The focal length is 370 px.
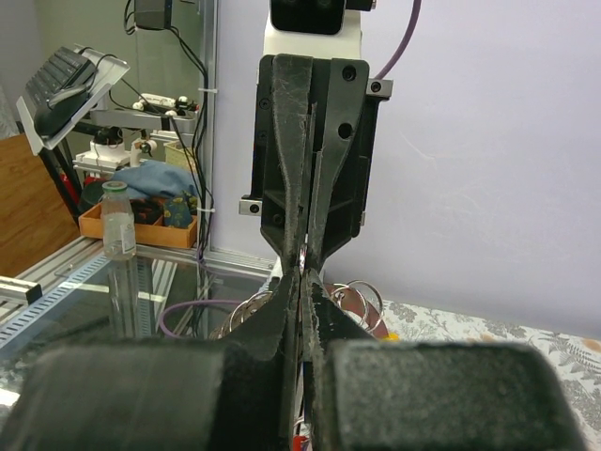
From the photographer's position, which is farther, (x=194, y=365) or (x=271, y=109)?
(x=271, y=109)

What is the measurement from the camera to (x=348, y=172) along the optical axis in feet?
0.684

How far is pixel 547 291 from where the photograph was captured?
82.5cm

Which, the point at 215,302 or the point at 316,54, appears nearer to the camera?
the point at 316,54

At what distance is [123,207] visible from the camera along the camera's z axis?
0.763 m

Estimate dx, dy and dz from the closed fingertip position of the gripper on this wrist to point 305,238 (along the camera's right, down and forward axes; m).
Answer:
(0.001, -0.015, 0.013)

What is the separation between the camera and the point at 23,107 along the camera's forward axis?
2.185 feet

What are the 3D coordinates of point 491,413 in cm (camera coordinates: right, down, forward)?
(1.6, 1.5, 3.0)

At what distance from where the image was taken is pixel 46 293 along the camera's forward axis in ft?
2.222

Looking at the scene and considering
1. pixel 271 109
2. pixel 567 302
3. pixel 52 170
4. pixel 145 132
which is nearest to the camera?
pixel 271 109

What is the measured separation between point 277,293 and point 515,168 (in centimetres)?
76.7

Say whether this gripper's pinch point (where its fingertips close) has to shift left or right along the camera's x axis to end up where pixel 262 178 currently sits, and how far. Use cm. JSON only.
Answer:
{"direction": "left", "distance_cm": 2.5}

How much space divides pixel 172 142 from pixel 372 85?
48.22 inches

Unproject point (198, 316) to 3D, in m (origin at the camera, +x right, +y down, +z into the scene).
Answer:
(-0.197, 0.162, 0.688)

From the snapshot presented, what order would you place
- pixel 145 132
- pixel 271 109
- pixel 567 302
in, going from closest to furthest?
pixel 271 109, pixel 567 302, pixel 145 132

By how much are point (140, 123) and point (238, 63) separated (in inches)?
9.35

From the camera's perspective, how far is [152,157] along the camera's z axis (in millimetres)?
1315

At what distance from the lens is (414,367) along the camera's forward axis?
0.033m

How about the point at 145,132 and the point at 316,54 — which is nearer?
the point at 316,54

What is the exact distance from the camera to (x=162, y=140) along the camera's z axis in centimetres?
130.2

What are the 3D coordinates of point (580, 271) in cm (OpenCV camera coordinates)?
(60.6, 9.0, 79.5)

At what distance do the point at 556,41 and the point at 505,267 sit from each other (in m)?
0.451

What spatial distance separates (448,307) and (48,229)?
85.16 inches

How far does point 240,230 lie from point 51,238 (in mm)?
1765

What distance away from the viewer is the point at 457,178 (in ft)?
2.475

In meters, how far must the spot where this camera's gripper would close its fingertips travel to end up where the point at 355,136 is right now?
0.095

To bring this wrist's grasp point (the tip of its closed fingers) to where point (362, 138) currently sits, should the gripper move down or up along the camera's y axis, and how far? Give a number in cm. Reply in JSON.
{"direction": "up", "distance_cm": 7.3}
